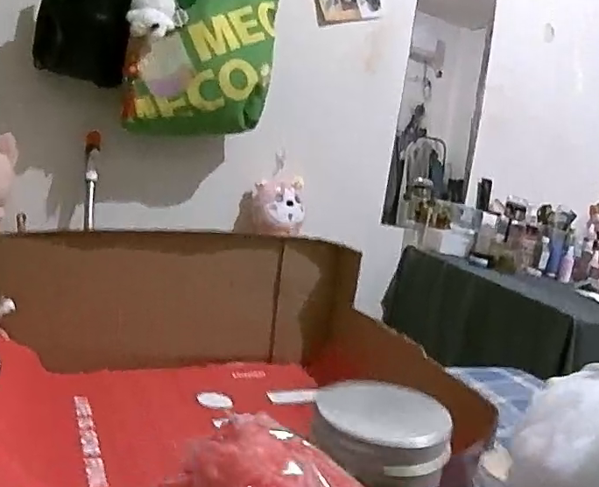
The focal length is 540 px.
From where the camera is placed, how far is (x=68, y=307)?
18.55 inches

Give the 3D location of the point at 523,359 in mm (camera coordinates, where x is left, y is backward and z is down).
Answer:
(-502, -1110, 239)

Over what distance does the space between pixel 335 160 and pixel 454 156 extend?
0.409 meters

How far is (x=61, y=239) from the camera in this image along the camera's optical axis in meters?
0.460

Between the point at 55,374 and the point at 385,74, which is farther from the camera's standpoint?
the point at 385,74

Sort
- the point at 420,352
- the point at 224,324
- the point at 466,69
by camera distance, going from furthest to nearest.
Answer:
the point at 466,69, the point at 224,324, the point at 420,352

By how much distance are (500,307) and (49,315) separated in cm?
103.1

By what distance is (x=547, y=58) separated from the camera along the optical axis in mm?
1717

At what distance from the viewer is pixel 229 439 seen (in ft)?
0.364

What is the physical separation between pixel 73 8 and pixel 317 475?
1.164 meters

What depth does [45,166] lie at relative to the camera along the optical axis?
1.226 metres

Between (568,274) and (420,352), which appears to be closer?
(420,352)

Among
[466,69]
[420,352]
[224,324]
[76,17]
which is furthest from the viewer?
[466,69]

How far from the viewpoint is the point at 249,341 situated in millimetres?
556

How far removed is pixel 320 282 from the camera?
580 mm

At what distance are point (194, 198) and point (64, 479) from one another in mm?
1113

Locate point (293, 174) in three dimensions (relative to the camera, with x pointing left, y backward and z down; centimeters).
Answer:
(1.5, -146.8, -19.0)

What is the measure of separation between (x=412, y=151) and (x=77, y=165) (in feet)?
3.082

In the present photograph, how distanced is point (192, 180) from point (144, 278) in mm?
902

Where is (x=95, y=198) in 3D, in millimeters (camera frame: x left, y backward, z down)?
(503, -1287, -134)

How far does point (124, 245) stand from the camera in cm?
48.7

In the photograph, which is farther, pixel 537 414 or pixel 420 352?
pixel 420 352

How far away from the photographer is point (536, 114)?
1742 millimetres
